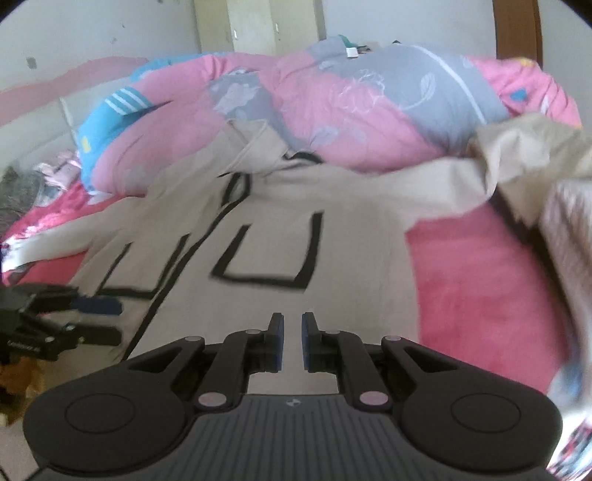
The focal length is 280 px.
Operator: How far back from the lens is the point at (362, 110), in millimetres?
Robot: 451 mm.
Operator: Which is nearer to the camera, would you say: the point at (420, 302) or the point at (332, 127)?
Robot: The point at (420, 302).
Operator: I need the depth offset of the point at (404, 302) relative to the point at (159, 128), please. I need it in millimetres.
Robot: -298 mm.
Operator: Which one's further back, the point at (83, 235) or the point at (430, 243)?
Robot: The point at (83, 235).
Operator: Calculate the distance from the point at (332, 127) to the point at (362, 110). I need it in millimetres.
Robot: 66 mm.
